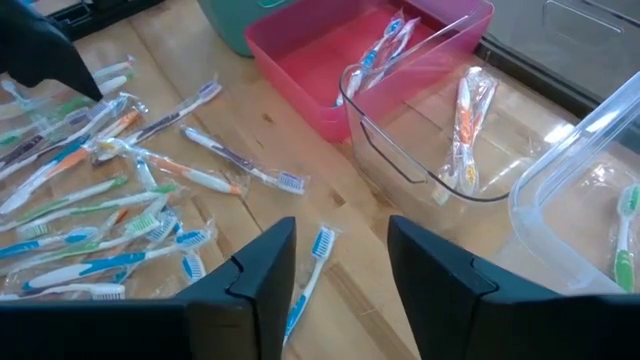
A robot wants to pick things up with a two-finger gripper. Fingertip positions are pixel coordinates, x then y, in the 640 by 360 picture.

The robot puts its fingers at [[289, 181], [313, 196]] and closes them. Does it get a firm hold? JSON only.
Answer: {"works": false, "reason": "finger_hits_object"}

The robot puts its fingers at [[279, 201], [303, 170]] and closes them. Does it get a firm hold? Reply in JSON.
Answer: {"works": true}

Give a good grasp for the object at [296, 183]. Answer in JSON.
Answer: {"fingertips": [[282, 200], [299, 171]]}

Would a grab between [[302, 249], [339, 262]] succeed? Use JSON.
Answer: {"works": true}

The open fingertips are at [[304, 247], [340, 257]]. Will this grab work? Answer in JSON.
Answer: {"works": true}

